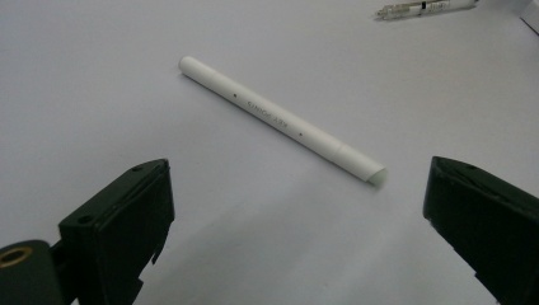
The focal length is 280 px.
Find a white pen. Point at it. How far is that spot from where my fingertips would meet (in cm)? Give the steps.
Where the fingertips would meet: at (293, 170), depth ~ 11.4 cm
White pen: at (280, 118), depth ~ 16.1 cm
Ahead = object depth - fingertip depth = 16.1 - 11.4 = 4.7 cm
Right of the fingertips ~ -0.4 cm
Down from the fingertips ~ -2.7 cm
Straight-line distance = sqrt(ahead**2 + right**2 + down**2) = sqrt(4.7**2 + (-0.4)**2 + (-2.7)**2) = 5.4 cm
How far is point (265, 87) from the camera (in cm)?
19.0
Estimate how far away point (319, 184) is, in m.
0.150
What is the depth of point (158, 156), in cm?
14.9
